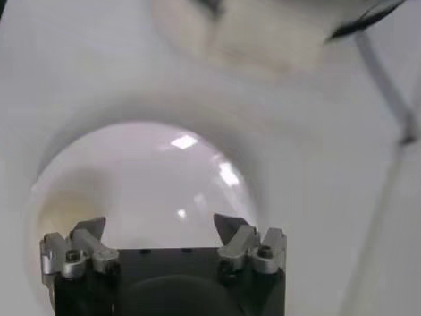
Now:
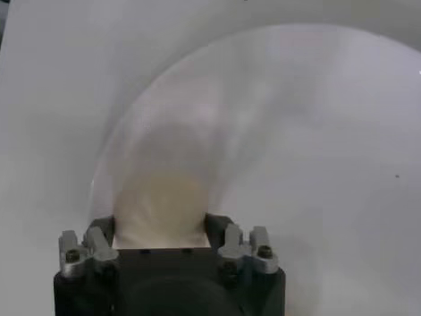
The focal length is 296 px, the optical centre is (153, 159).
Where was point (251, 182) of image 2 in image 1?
[125, 207]
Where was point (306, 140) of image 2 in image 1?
[158, 186]
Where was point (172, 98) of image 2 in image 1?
[80, 156]
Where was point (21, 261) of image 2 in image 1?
out of view
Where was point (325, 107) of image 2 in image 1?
[169, 168]
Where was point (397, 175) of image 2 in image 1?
[205, 210]
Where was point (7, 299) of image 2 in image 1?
out of view
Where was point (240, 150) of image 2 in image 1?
[120, 188]
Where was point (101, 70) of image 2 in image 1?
[39, 130]
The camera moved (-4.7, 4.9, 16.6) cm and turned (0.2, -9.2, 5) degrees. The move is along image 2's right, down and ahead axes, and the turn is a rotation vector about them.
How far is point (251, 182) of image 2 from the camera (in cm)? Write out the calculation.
Match in image 1: (125, 207)
Lens distortion: small
Without the rotation = (125, 207) rotated by (-0.2, 9.2, -5) degrees = (177, 208)
Disparity in x = 177 − 251 = -74 px
Pixels from centre = 177 − 153 = 24 px
Depth = (focal length × move right − pixels from centre × move ahead) ÷ disparity = (296 × (-4.7) − 24 × 16.6) ÷ (-74) = (-1391.2 − 398.4) ÷ (-74) = -1789.6 ÷ (-74) = 24.2 cm
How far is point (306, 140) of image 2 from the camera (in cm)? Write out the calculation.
Match in image 1: (158, 186)
Lens distortion: small
Without the rotation = (158, 186) rotated by (-0.2, 9.2, -5) degrees = (208, 185)
Disparity in x = 208 − 306 = -98 px
Pixels from centre = 208 − 153 = 55 px
Depth = (focal length × move right − pixels from centre × move ahead) ÷ disparity = (296 × (-4.7) − 55 × 16.6) ÷ (-98) = (-1391.2 − 913) ÷ (-98) = -2304.2 ÷ (-98) = 23.5 cm
